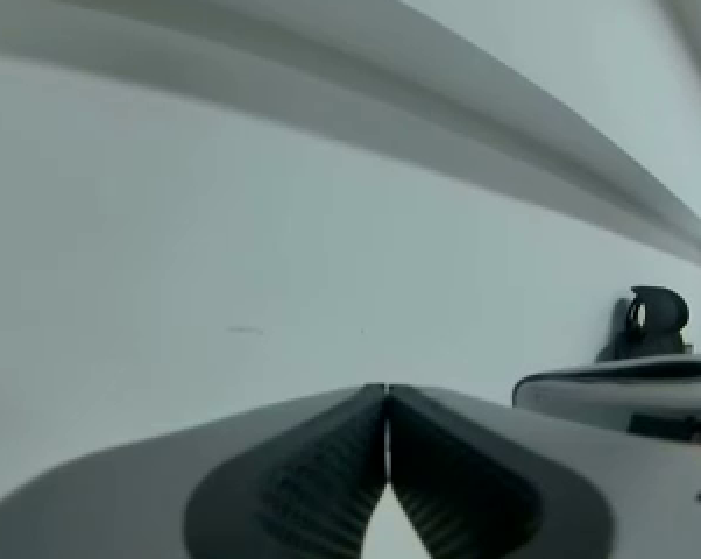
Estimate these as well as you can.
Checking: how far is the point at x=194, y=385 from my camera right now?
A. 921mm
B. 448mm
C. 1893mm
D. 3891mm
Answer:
B
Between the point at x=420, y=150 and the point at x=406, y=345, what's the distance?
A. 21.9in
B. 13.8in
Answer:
B
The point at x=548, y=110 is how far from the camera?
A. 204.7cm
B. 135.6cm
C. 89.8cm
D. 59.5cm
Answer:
D
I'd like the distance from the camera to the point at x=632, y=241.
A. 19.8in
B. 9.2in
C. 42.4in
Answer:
C
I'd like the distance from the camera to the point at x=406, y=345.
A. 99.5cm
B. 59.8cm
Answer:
B
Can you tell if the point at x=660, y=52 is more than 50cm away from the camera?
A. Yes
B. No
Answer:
A
